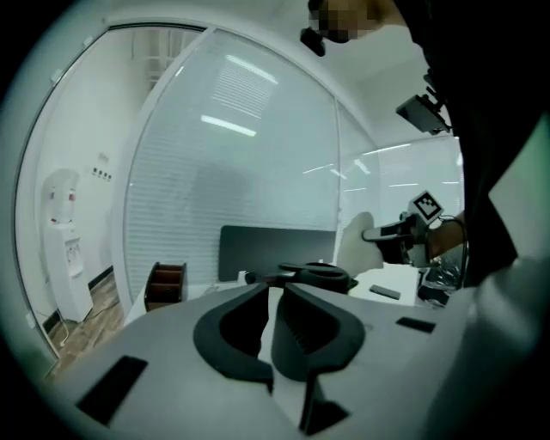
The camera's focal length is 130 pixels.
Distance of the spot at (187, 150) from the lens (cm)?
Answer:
Around 43.0 centimeters.
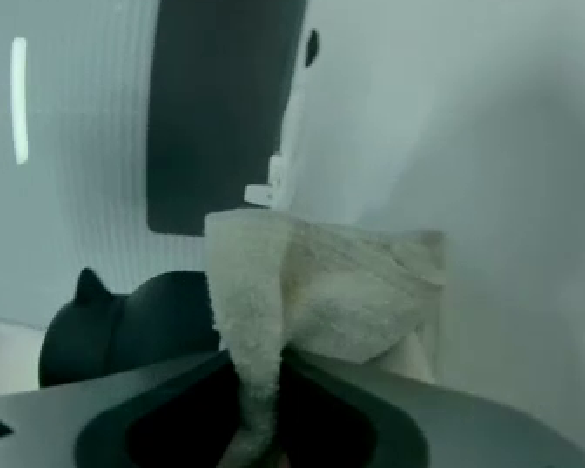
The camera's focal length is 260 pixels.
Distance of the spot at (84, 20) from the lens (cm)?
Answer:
Around 30.8 centimeters.
